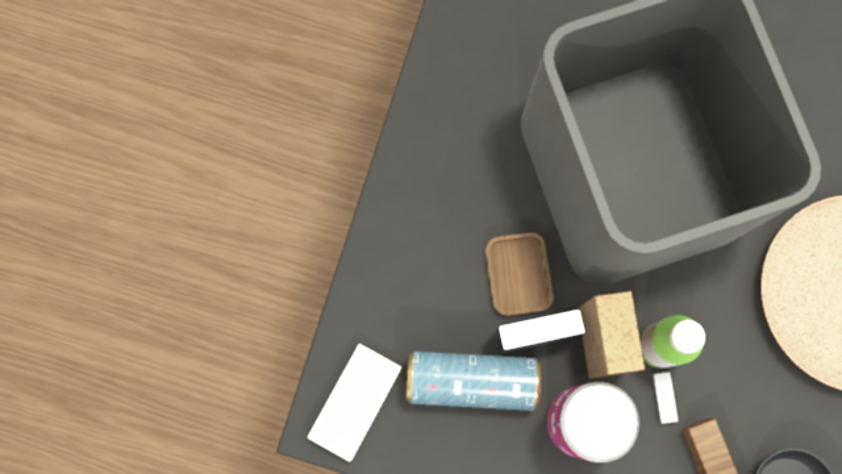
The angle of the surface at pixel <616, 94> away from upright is 90 degrees.
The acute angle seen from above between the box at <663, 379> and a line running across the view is 83 degrees.
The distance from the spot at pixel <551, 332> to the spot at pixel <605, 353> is 0.06 m.
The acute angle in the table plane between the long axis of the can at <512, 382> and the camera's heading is 87 degrees.
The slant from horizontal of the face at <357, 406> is 0 degrees.
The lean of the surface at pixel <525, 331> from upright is 90 degrees.
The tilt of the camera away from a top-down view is 10 degrees.
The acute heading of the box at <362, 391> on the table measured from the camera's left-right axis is 61 degrees.
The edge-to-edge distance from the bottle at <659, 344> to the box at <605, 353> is 0.02 m.
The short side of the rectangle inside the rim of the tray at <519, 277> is 0.06 m.
